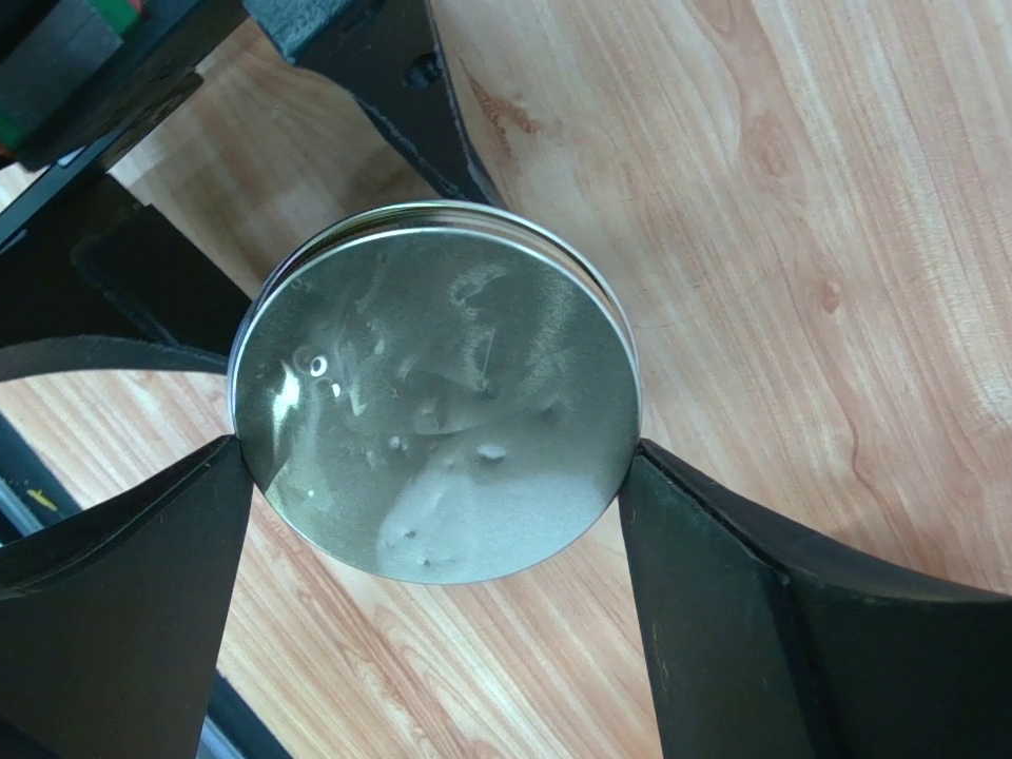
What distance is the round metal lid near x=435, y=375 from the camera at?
13.1 cm.

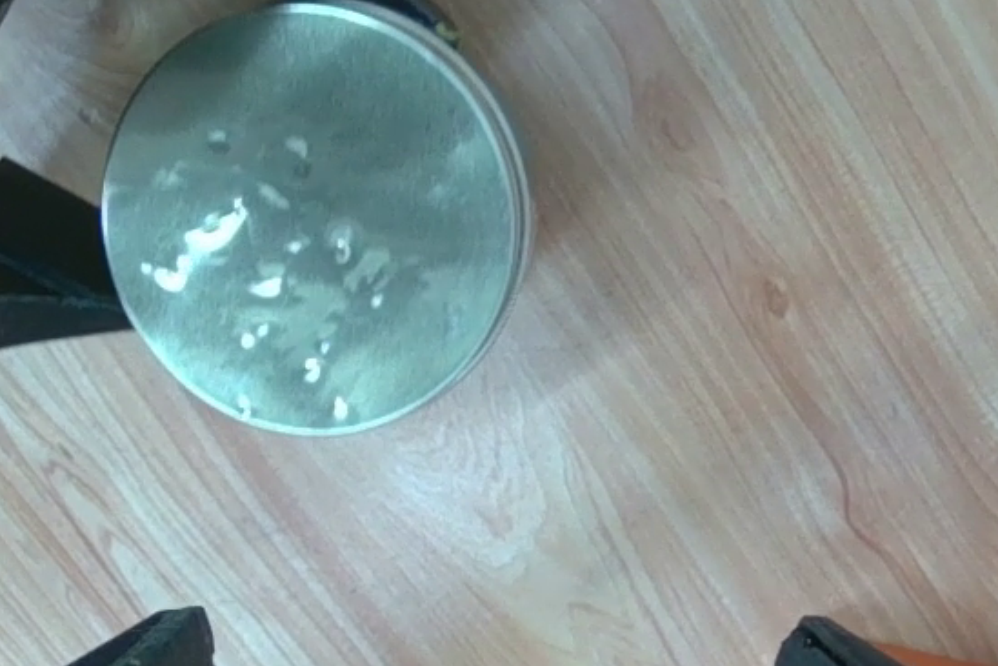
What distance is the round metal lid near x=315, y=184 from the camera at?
22.2 cm.

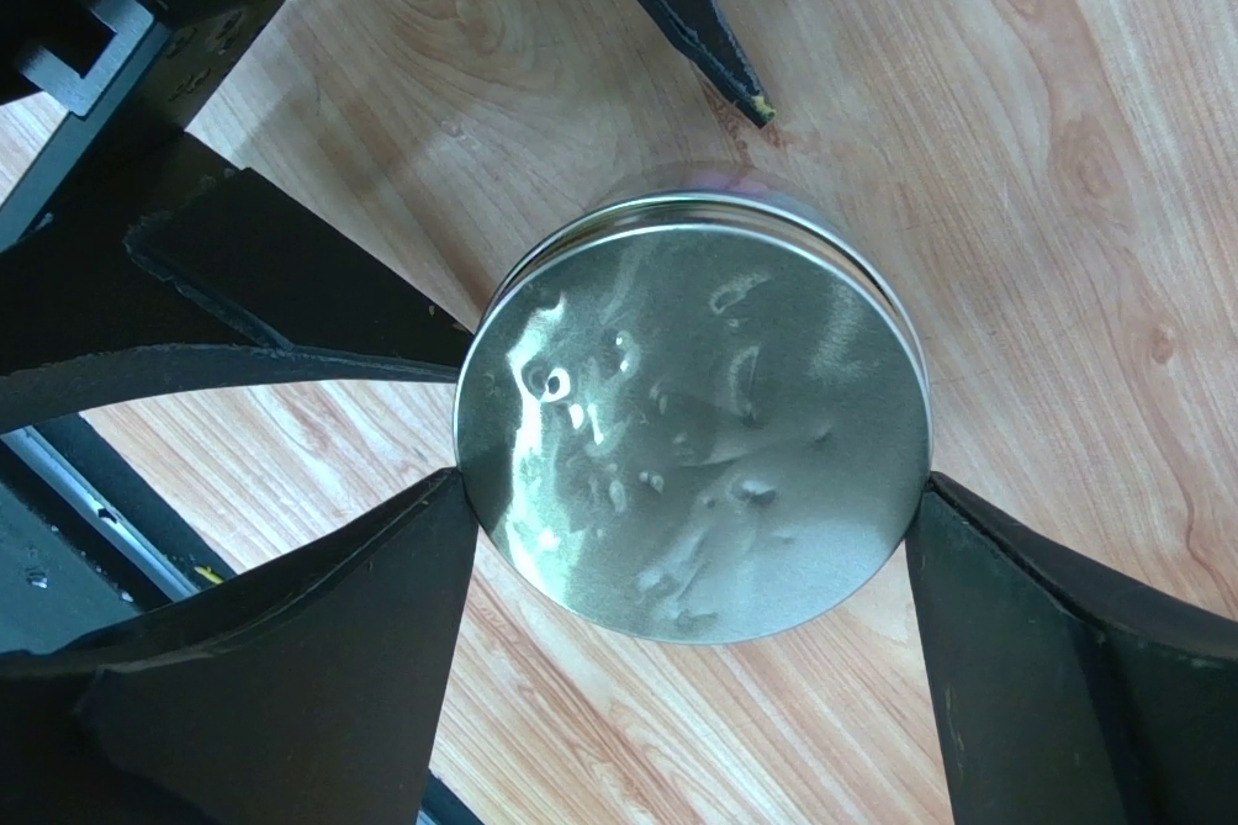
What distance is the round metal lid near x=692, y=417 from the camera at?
12.7 cm.

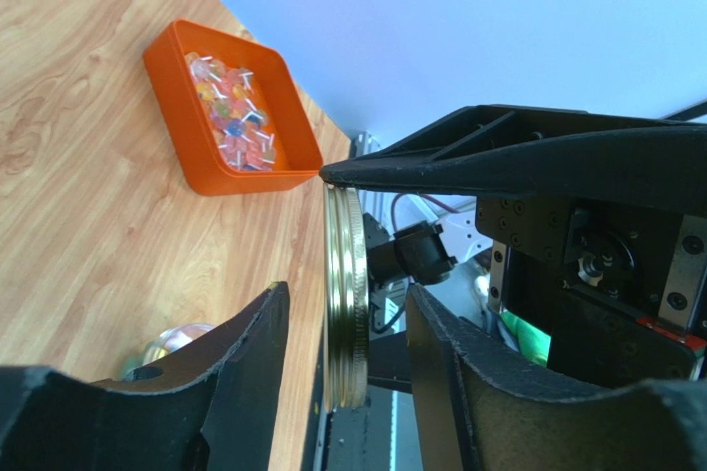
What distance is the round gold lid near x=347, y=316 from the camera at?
12.3 cm.

